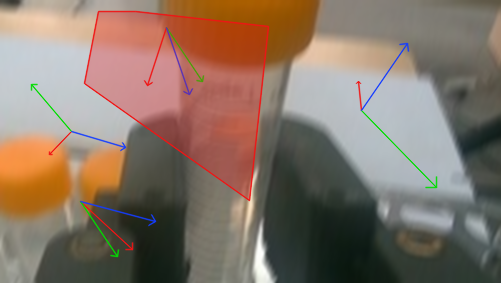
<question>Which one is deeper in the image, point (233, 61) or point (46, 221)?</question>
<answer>Point (46, 221), I'd say.</answer>
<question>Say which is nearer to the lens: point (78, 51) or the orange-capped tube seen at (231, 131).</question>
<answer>The orange-capped tube seen at (231, 131), it seems.</answer>
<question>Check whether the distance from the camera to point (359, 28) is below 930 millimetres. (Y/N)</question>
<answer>N</answer>
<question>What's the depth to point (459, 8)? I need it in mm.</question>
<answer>About 2425 millimetres from the camera.</answer>
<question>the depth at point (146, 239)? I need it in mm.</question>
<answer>About 76 millimetres from the camera.</answer>
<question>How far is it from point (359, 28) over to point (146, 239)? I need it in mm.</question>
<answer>Looks like 2196 millimetres.</answer>
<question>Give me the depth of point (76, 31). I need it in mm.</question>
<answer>It's 519 millimetres away.</answer>
